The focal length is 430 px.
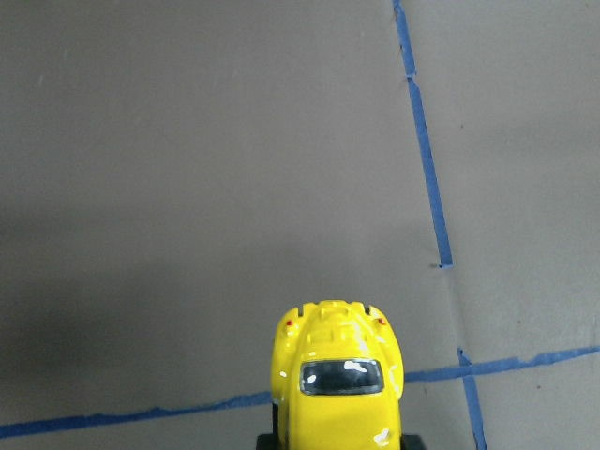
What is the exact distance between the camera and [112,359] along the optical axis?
35.5 centimetres

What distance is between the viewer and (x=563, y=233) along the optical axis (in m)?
0.383

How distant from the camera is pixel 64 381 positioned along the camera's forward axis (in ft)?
1.153

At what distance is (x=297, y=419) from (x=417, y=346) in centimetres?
24.9

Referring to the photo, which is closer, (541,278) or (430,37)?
(541,278)

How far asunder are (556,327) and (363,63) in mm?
289

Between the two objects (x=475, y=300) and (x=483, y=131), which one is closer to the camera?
(x=475, y=300)

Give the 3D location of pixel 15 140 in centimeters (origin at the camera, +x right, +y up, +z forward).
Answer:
(-25.2, 7.4, 38.2)

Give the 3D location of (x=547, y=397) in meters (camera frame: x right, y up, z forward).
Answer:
(0.205, -0.145, 0.361)

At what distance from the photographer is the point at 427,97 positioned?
400mm

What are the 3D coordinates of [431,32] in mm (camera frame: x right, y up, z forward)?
(124, 182, 411)

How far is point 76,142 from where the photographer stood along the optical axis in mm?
383

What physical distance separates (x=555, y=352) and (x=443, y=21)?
317 mm

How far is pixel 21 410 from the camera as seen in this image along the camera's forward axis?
0.347m

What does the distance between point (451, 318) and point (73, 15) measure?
0.438 metres

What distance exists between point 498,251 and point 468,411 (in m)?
0.136

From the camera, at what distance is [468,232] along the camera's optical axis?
0.381m

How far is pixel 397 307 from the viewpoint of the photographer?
0.368 metres

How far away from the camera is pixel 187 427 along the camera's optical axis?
0.348m

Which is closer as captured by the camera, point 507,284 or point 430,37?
point 507,284

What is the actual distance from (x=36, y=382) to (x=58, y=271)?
0.090 m
